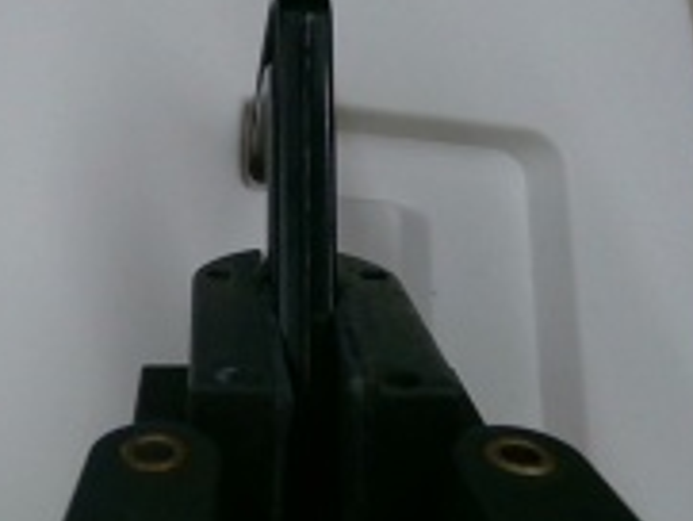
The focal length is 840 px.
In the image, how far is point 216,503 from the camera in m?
0.064

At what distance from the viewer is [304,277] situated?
9.1 centimetres

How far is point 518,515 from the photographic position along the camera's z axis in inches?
2.60

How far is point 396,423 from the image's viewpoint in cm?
7.6

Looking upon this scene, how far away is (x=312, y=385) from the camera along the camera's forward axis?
88mm

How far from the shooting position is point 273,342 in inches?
3.34
